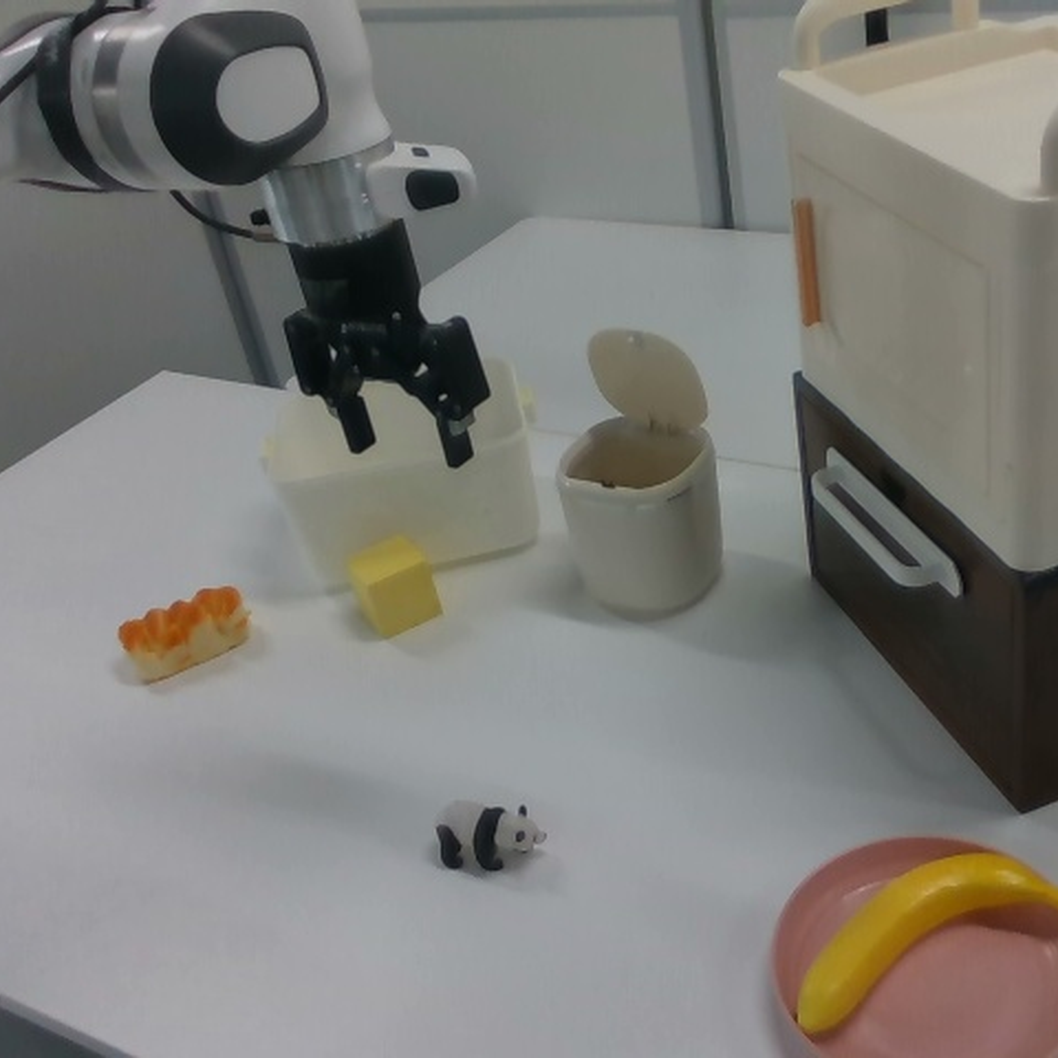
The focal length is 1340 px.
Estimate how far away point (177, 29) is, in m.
0.687
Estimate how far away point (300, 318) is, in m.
0.909
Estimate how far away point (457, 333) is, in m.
0.857
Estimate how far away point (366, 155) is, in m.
0.801
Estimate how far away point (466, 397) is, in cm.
86.5
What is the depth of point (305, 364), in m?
0.922
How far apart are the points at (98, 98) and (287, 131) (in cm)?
9.6
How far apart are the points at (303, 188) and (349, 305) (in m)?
0.078
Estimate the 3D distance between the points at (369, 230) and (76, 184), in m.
0.166
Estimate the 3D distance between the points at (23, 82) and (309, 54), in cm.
15.4
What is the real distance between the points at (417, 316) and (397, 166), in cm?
10.0
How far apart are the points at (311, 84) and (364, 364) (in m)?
0.204
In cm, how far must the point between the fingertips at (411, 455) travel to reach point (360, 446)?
4.3
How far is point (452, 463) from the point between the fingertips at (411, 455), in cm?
4.9
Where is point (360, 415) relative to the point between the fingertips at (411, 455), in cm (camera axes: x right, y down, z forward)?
-3.8, -2.9, 1.1
